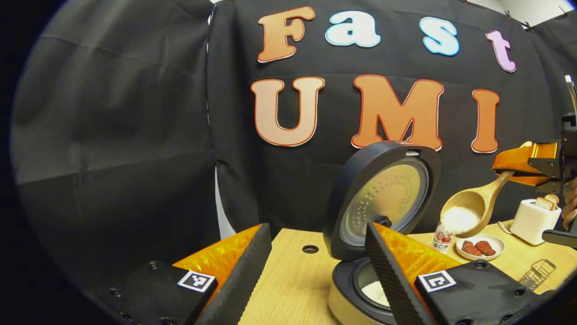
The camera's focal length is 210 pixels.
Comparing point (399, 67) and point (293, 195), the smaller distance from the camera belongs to point (399, 67).
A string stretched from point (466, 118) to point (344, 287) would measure 80.0 centimetres.
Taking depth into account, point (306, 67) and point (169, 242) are 97.5 centimetres apart.
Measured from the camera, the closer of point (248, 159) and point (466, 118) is point (466, 118).
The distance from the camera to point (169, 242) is 66.3 centimetres.
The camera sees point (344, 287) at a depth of 27.7 centimetres.
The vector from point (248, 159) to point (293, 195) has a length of 30.4 centimetres.
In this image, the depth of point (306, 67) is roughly 74.7 centimetres.
